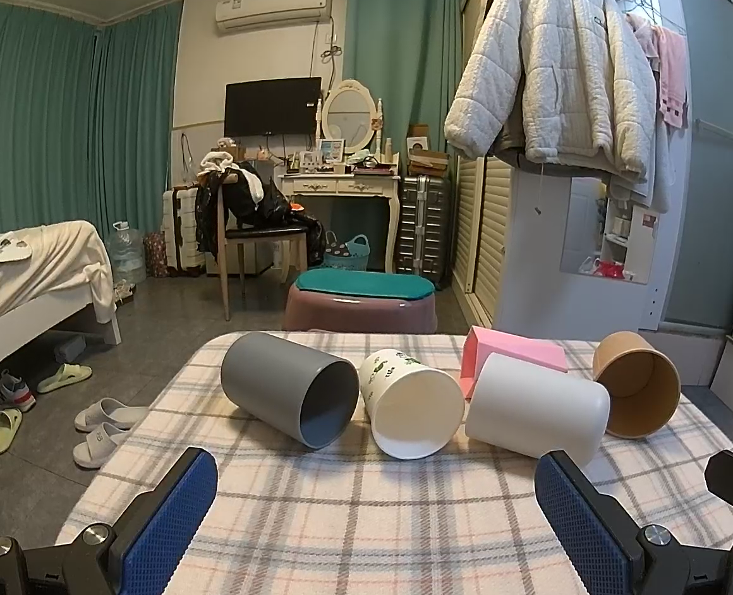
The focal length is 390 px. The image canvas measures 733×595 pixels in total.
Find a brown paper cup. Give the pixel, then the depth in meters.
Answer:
[636, 384], 0.325 meters

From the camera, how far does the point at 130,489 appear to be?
21.5cm

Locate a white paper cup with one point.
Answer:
[412, 403]

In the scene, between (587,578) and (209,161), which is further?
(209,161)

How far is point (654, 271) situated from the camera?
119.7cm

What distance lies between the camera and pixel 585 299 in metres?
1.234

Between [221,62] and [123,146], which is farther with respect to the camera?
[123,146]

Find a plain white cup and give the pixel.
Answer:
(538, 414)

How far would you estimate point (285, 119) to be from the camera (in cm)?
259.4

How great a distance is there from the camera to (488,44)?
0.851 metres

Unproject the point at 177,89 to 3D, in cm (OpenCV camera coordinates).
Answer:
(-155.9, -178.5, 264.0)

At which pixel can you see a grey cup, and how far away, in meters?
(289,388), 0.262 meters

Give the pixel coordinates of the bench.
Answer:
[364, 573]

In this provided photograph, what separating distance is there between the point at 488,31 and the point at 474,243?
1256mm

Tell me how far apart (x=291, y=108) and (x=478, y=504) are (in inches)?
112.73

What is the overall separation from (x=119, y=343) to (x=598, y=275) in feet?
6.819

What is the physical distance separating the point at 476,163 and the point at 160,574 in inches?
82.69

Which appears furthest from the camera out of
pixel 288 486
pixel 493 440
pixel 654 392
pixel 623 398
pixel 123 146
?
pixel 123 146

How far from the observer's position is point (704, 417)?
0.294 metres

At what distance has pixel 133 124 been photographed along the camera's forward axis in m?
2.775

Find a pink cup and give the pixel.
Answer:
[510, 354]

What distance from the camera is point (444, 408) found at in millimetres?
270

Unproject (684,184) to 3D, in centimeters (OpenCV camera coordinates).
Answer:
(121.4, -48.7, 108.3)
